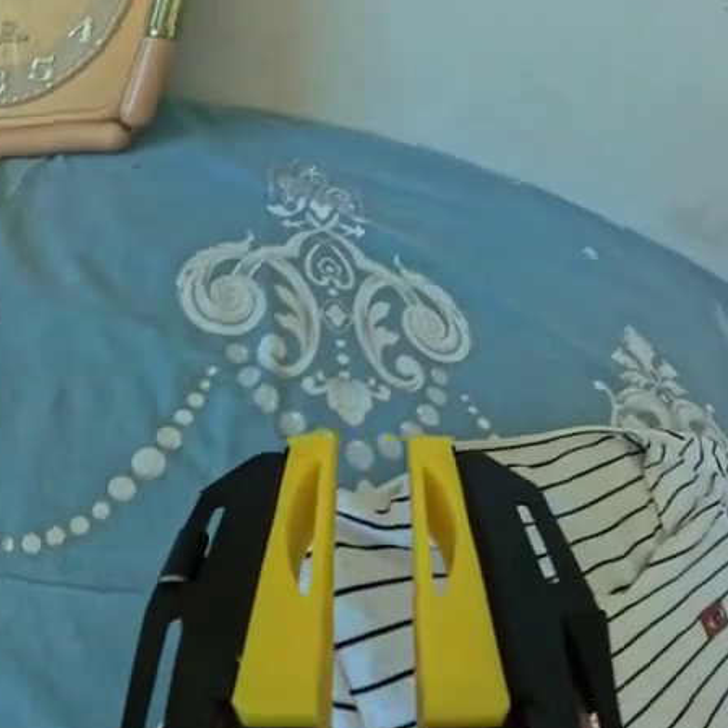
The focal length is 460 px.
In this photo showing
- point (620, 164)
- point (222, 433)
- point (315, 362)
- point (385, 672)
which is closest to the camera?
point (385, 672)

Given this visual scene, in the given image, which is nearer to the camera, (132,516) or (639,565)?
(132,516)

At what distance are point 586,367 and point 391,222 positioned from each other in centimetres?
26.4

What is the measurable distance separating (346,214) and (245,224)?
0.365 ft

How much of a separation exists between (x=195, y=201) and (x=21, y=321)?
203mm

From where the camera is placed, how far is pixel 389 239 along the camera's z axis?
0.48m

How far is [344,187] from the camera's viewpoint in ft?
1.70

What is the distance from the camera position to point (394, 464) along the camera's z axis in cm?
32.0

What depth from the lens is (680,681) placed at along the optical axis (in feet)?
0.85

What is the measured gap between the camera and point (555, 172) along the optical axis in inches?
28.02

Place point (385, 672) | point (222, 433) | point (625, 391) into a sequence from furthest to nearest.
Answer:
point (625, 391)
point (222, 433)
point (385, 672)

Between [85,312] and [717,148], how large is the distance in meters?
0.99

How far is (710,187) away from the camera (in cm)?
72.7

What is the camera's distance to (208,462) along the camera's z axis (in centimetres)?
27.6

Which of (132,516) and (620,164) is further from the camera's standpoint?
(620,164)

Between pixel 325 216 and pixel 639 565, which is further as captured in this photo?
pixel 325 216

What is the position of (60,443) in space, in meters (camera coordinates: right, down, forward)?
(-0.194, 0.042, 0.251)

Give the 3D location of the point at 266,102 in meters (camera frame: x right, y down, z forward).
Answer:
(-0.132, -0.365, 0.583)

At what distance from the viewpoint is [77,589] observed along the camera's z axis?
203mm

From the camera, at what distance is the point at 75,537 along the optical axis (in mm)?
221

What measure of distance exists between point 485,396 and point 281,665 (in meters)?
0.35

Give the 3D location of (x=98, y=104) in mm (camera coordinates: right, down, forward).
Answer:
(-283, -294, 415)

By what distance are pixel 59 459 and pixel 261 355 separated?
160 mm
